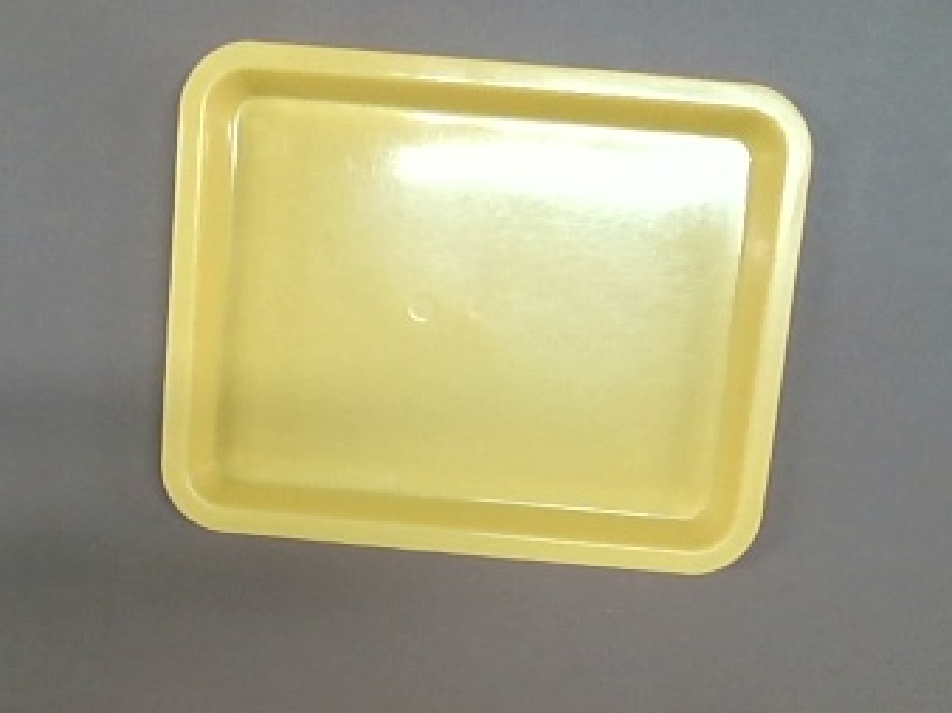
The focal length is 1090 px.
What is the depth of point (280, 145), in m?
0.603
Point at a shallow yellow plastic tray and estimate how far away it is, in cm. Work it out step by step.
Position in the image: (477, 300)
Edge pixels: (171, 280), (786, 334)
Apparent size = √((786 − 171)² + (334 − 280)²) = 617 px
True size ≈ 33.3 cm
Depth = focal length × true size ÷ apparent size = 1090 × 33.3 ÷ 617 = 58.8 cm
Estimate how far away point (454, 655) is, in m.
0.641
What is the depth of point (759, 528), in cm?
60.8
